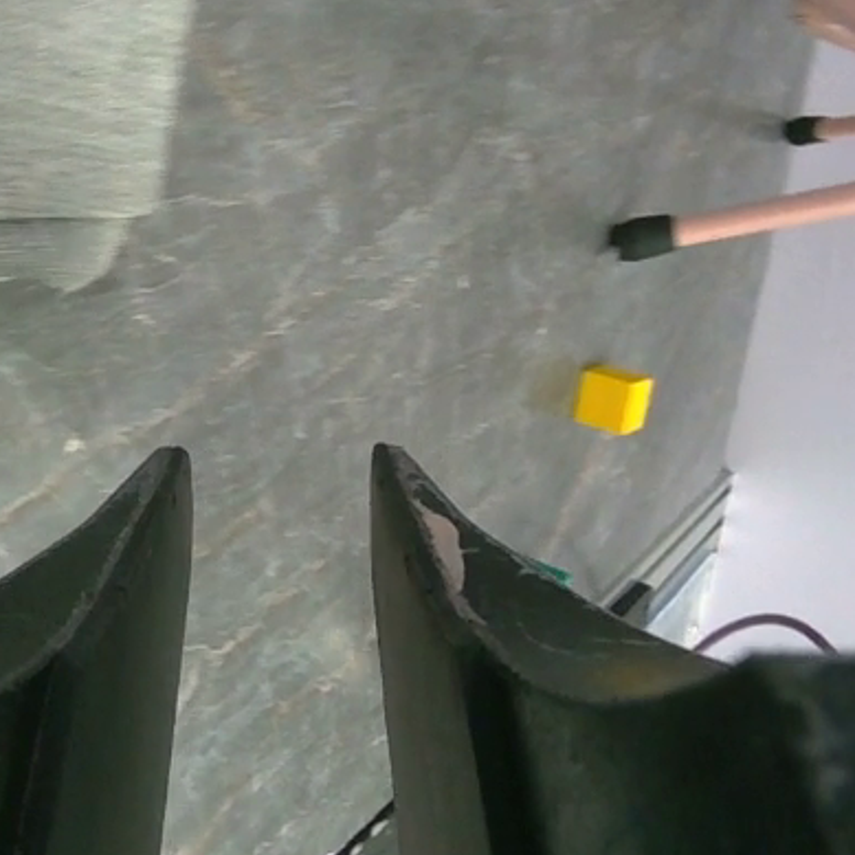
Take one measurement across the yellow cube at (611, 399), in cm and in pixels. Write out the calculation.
Actual span ≈ 3.2 cm
Edges: (579, 392), (647, 408)
Apparent span = √((647 − 579)² + (408 − 392)²) = 70 px
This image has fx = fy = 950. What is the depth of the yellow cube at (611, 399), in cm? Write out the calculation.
Depth = focal length × actual span ÷ apparent span = 950 × 3.2 ÷ 70 = 43.4 cm
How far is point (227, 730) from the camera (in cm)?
28.8
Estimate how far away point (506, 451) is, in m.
0.401
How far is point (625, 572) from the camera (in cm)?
60.1
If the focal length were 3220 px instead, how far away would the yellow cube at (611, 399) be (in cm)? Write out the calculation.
Depth = focal length × actual span ÷ apparent span = 3220 × 3.2 ÷ 70 = 147.2 cm
